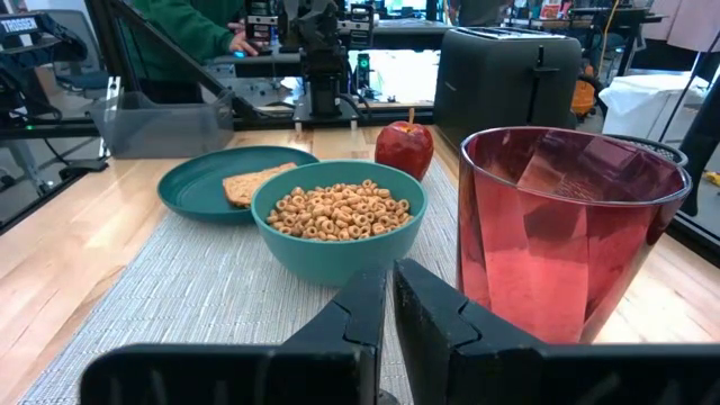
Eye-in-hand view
> At what distance from the camera does the pink cup at (563,248) appear in mm? Return JSON.
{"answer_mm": 142}
> At what distance from the camera does the bowl at (332,258) appear in mm? Return JSON.
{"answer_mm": 264}
> At what distance from the camera does point (646,156) appear in mm? Return JSON.
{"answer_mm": 164}
> At what distance from the camera does point (21,284) appear in mm? Return JSON.
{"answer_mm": 327}
> At what distance from the camera does point (442,365) appear in mm? Return JSON.
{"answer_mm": 69}
